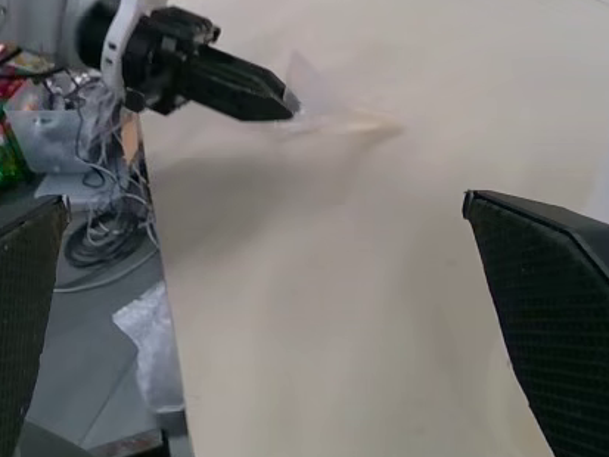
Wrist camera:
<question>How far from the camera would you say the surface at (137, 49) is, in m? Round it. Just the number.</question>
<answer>0.31</answer>
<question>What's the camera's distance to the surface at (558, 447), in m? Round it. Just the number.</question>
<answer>0.08</answer>
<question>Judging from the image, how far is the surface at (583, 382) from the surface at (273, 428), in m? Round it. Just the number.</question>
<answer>0.17</answer>
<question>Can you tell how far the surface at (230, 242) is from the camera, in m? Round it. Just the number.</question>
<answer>0.31</answer>
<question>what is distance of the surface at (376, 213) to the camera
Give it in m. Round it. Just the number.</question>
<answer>0.31</answer>
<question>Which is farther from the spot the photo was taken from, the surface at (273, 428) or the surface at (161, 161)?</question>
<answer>surface at (161, 161)</answer>
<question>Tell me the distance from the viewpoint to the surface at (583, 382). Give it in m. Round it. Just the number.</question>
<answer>0.08</answer>
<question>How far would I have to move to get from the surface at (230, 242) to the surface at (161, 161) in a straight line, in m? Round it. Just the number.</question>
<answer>0.10</answer>
